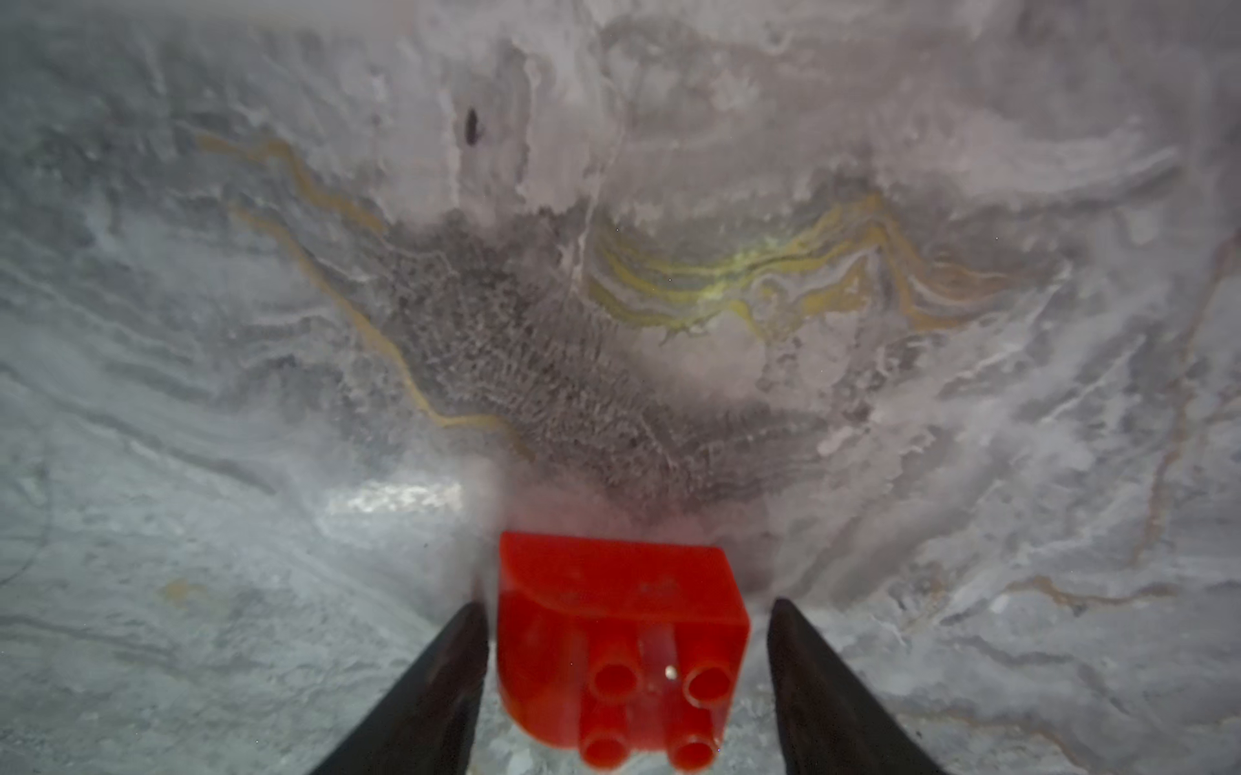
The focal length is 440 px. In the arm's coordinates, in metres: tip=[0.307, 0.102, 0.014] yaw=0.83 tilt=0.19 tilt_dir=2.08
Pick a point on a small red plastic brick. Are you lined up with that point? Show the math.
Small red plastic brick: at (622, 631)
Going straight down, the gripper lands at: (623, 628)
Gap right in the image: about -0.001 m
Gap up in the image: about 0.016 m
Image right, in the arm's axes = (cos(yaw), sin(yaw)) = (cos(0.83), sin(0.83)) = (0.675, 0.738)
Image up, in the arm's axes = (-sin(yaw), cos(yaw)) = (-0.738, 0.675)
Move = gap right * image right + gap up * image up = -0.001 * (0.675, 0.738) + 0.016 * (-0.738, 0.675) = (-0.012, 0.010) m
Target = tip + move = (0.307, 0.102) + (-0.012, 0.010) = (0.295, 0.112) m
Distance to move = sqrt((-0.012)^2 + 0.010^2) = 0.016 m
Lined up (within 0.02 m)? 0.016 < 0.02, so yes
